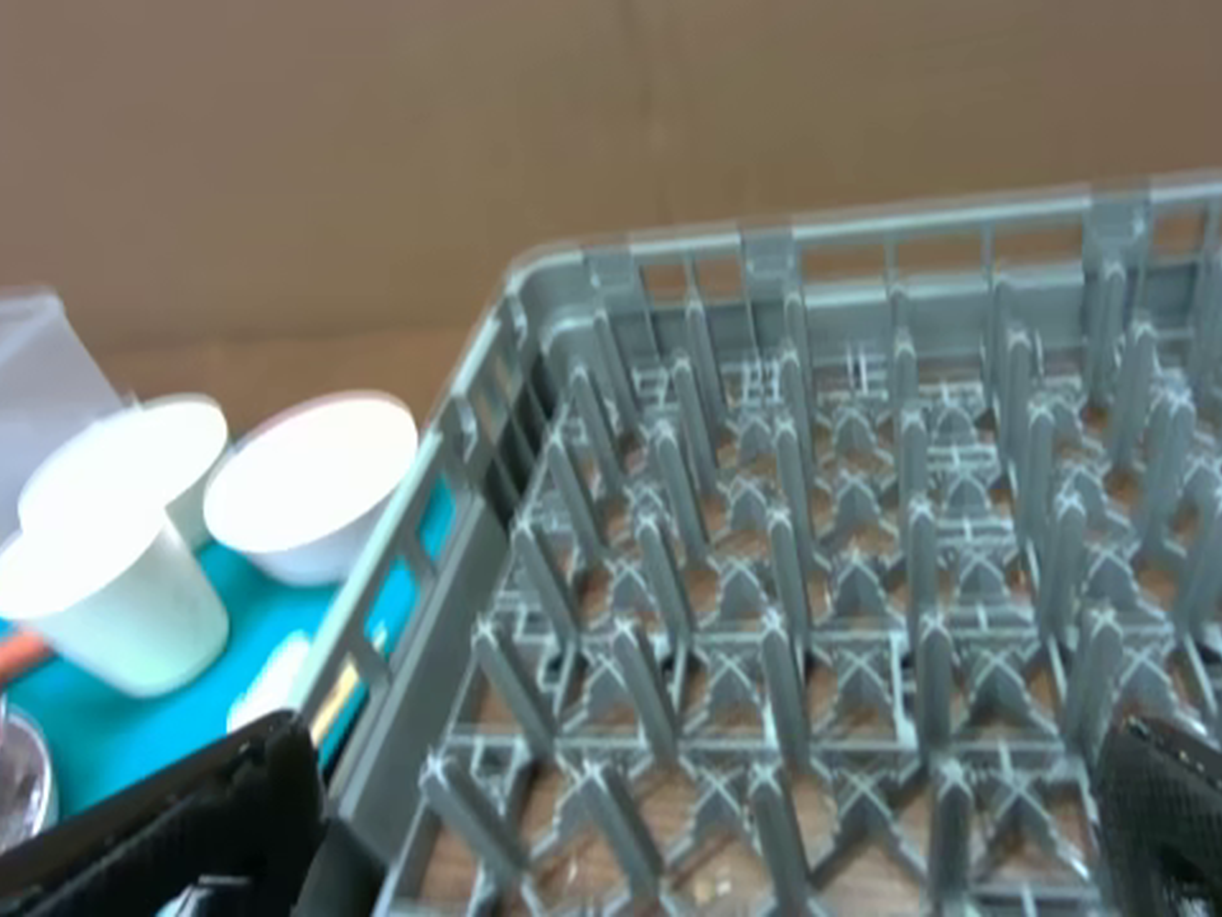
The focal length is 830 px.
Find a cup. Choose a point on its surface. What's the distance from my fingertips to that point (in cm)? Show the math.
Where the fingertips would meet: pixel (706, 758), depth ≈ 9.5 cm
Cup: pixel (95, 582), depth ≈ 36.6 cm
Ahead = object depth − fingertip depth = 36.6 − 9.5 = 27.1 cm
Right of the fingertips ≈ -27.4 cm
Down from the fingertips ≈ 2.2 cm
Straight-line distance = √(ahead² + right² + down²) = √(27.1² + (-27.4)² + 2.2²) = 38.6 cm
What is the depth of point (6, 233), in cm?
68.7
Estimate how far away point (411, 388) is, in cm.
61.5
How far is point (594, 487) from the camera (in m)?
0.471
